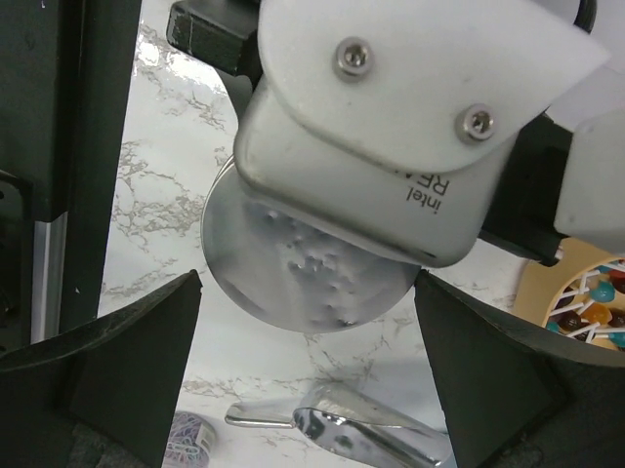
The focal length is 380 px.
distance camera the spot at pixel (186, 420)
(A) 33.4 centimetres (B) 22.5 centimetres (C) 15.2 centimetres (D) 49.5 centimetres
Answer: (A) 33.4 centimetres
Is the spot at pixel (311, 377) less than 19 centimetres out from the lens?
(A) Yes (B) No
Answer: (B) No
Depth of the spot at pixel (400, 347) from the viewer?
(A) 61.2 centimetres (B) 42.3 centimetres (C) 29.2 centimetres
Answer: (C) 29.2 centimetres
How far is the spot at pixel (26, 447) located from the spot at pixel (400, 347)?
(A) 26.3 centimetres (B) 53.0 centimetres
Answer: (A) 26.3 centimetres
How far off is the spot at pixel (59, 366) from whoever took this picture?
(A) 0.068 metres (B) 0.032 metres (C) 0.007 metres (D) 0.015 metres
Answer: (A) 0.068 metres
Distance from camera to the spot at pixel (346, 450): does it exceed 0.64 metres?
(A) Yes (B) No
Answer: (B) No
